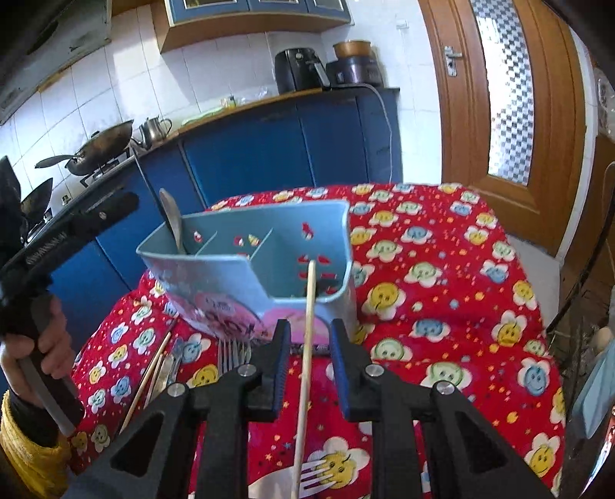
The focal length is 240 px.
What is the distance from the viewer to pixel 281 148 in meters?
0.822

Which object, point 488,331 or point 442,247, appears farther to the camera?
point 442,247

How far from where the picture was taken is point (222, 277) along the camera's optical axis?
5.78 inches

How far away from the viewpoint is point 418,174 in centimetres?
134.8

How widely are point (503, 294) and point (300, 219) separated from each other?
0.214 m

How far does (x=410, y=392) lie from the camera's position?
0.223ft

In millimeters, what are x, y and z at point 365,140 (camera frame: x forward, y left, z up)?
(1091, -300, 668)

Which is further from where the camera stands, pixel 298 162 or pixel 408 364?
pixel 298 162

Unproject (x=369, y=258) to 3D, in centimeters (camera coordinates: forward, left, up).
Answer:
(26.1, -7.0, 1.0)

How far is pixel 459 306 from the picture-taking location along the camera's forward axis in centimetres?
18.8

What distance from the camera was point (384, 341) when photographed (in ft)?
0.662

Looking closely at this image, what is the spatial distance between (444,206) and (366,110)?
3.288ft

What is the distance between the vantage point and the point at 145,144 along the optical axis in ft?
2.576

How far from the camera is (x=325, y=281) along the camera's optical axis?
0.699ft

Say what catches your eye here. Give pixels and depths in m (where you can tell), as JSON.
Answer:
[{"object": "wooden door", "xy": [519, 96]}, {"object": "pale wooden chopstick", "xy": [306, 369]}, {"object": "table stand blue cabinets", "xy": [269, 154], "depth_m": 0.800}]

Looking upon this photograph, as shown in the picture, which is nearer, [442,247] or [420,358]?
[420,358]

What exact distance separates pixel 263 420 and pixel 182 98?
134.7cm

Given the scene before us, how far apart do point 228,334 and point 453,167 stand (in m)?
1.446
